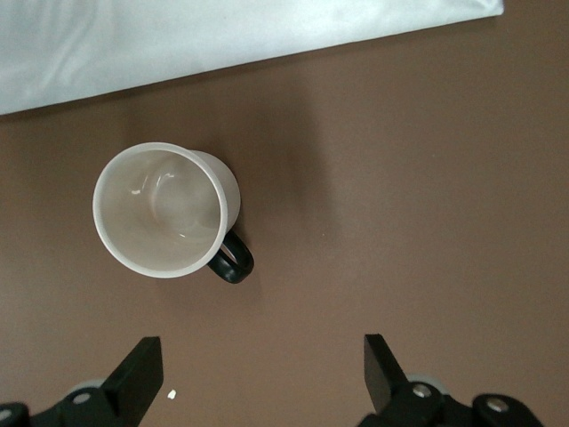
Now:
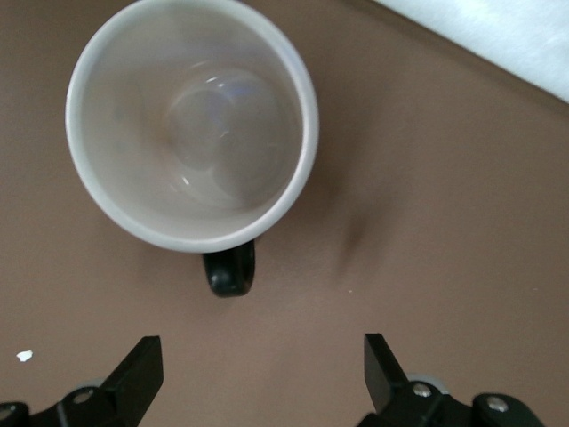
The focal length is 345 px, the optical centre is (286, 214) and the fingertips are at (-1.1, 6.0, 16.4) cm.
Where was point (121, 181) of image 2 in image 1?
[148, 257]
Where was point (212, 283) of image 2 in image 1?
[227, 278]
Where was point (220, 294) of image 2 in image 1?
[236, 282]
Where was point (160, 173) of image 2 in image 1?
[168, 240]
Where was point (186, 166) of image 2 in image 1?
[181, 228]
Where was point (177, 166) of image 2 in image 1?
[175, 231]
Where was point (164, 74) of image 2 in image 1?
[135, 193]
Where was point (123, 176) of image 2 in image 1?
[148, 254]
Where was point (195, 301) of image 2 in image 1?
[241, 301]
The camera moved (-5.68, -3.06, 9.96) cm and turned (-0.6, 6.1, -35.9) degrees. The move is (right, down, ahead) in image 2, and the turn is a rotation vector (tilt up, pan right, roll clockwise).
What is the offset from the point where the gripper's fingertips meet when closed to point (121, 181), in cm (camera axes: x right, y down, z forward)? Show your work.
In image 1: (148, 257)
Lens distortion: small
Without the rotation = (148, 257) rotated by (0.6, -6.1, 35.9) degrees = (108, 151)
Shift in y = 151 - 181 = -30 px
Pixels from centre = 151 - 214 = -63 px
Depth = (focal length * move down - pixels from centre * move ahead) / shift = (345 * (-3.06) - (-63) * 9.96) / (-30) = (-1055.7 - (-627.48)) / (-30) = -428.22 / (-30) = 14.3 cm
Right of the camera = (x - centre x) * depth / focal length = (121 - 286) * 14.3 / 345 = -6.8 cm
Down from the camera = (y - centre y) * depth / focal length = (181 - 214) * 14.3 / 345 = -1.4 cm
Offset = (right, down, depth) - fingertips = (-6.8, -1.4, 14.3) - (-1.1, 6.0, 16.4) = (-5.7, -7.4, -2.1) cm
Between the fingers? no
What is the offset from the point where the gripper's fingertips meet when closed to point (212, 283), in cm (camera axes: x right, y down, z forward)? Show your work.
In image 1: (227, 278)
Lens distortion: small
Without the rotation = (227, 278) rotated by (0.6, -6.1, 35.9) degrees = (165, 217)
Shift in y = 217 - 283 = -66 px
Pixels from centre = 217 - 214 = 3 px
Depth = (focal length * move down - pixels from centre * move ahead) / shift = (345 * (-3.06) - 3 * 9.96) / (-66) = (-1055.7 - 29.88) / (-66) = -1085.58 / (-66) = 16.4 cm
Right of the camera = (x - centre x) * depth / focal length = (212 - 286) * 16.4 / 345 = -3.5 cm
Down from the camera = (y - centre y) * depth / focal length = (283 - 214) * 16.4 / 345 = 3.3 cm
Offset = (right, down, depth) - fingertips = (-3.5, 3.3, 16.4) - (-1.1, 6.0, 16.4) = (-2.4, -2.7, 0.0) cm
Between the fingers? no
